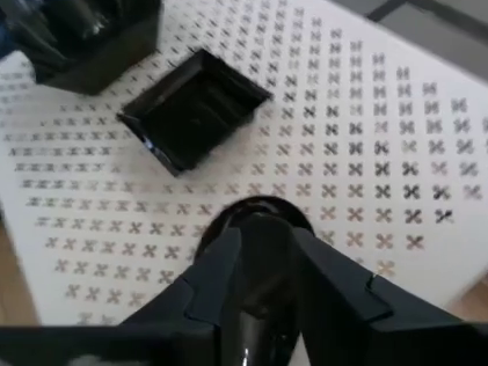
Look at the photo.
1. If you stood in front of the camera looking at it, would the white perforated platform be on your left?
yes
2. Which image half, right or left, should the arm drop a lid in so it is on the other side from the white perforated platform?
left
